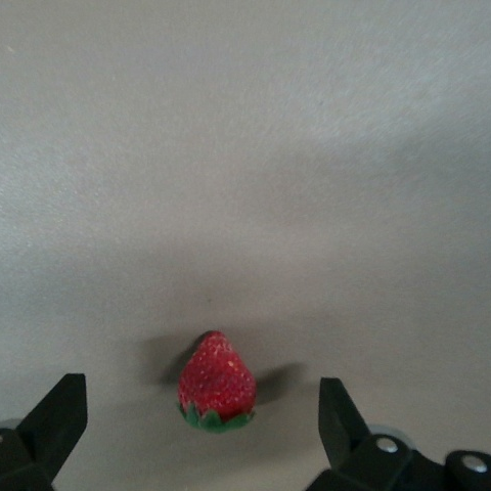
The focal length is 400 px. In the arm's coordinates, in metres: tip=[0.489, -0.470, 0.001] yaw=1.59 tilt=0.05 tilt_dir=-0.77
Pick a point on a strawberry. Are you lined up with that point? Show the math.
Strawberry: pixel (217, 391)
Going straight down, the gripper lands at: (203, 399)
Error right in the image: about 0.007 m
Error up in the image: about 0.012 m
Image right, in the arm's axes = (cos(yaw), sin(yaw)) = (cos(1.59), sin(1.59)) = (-0.019, 1.000)
Image up, in the arm's axes = (-sin(yaw), cos(yaw)) = (-1.000, -0.019)
Move = error right * image right + error up * image up = 0.007 * (-0.019, 1.000) + 0.012 * (-1.000, -0.019) = (-0.012, 0.007) m
Target = tip + move = (0.489, -0.470) + (-0.012, 0.007) = (0.477, -0.463) m
Length of the move = sqrt((-0.012)^2 + 0.007^2) = 0.014 m
Lined up (within 0.02 m)? 0.014 < 0.02, so yes
